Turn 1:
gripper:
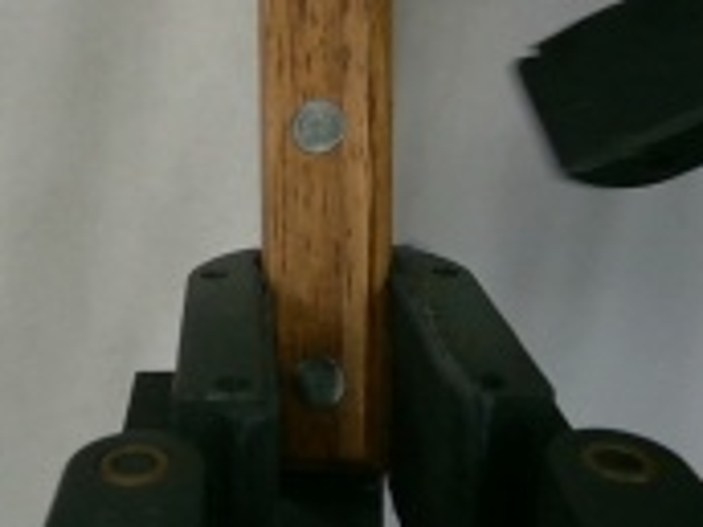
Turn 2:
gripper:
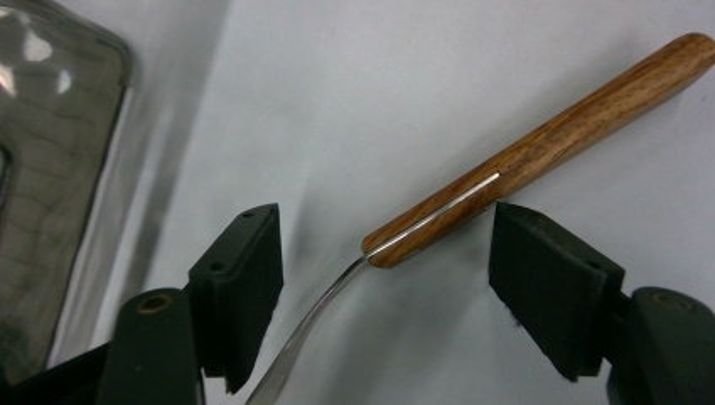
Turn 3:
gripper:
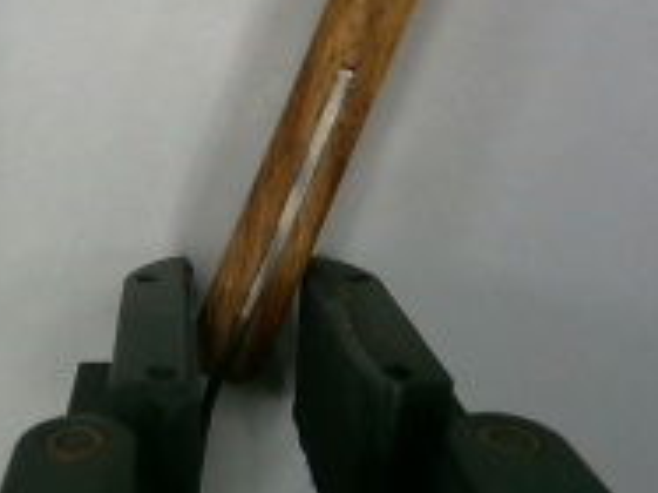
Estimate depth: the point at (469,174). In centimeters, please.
11.5
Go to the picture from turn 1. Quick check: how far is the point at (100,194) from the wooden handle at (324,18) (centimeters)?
8.1
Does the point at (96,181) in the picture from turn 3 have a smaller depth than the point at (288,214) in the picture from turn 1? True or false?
false
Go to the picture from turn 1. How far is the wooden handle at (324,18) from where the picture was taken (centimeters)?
8.6
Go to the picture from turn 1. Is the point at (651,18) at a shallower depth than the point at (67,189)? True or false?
true
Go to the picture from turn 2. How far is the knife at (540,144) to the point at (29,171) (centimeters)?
13.2
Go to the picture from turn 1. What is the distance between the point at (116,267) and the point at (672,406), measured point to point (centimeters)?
10.6
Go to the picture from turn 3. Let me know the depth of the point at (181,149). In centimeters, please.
10.9
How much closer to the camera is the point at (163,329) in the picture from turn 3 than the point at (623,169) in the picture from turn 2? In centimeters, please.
2.4
